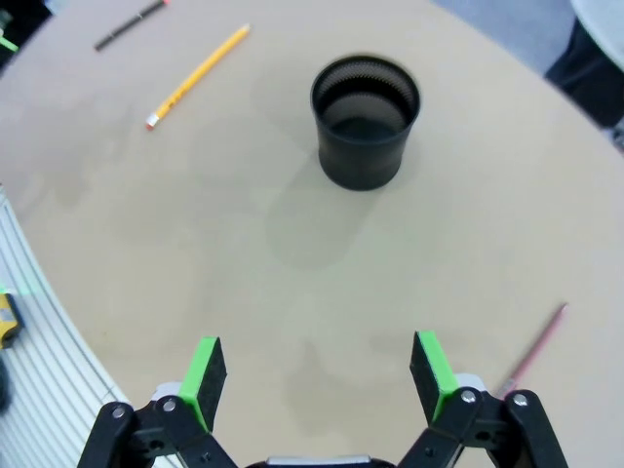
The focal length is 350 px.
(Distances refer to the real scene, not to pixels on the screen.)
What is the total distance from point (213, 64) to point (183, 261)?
0.239 meters

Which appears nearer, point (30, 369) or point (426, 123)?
point (426, 123)

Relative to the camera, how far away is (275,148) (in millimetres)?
352

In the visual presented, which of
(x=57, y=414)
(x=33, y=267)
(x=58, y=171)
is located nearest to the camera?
(x=58, y=171)

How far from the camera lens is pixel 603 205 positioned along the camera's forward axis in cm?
30.9

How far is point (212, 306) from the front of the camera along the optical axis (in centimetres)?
32.6

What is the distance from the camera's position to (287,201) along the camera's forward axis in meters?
0.339

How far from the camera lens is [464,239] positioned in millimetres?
317

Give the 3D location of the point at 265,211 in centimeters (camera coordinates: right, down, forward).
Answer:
(-4.5, -3.1, 33.9)

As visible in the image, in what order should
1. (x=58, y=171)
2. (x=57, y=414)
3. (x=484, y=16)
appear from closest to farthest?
(x=58, y=171) < (x=57, y=414) < (x=484, y=16)

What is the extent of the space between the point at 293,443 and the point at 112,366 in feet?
0.673

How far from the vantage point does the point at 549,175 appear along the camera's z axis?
1.054 feet

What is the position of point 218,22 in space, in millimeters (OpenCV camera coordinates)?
(-124, -293, 398)

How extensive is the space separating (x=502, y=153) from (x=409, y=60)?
14.9cm

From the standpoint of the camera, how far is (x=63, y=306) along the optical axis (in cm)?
33.8

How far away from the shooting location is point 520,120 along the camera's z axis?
33.6 cm

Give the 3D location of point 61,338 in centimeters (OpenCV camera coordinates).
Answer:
(-41.6, 15.9, 47.0)

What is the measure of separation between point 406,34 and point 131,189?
0.371 m

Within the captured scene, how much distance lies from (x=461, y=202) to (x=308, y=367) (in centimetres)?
21.3

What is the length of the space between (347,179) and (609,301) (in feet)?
1.054

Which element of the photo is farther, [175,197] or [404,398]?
[175,197]

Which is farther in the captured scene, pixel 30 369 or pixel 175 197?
pixel 30 369

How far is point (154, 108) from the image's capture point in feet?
1.239
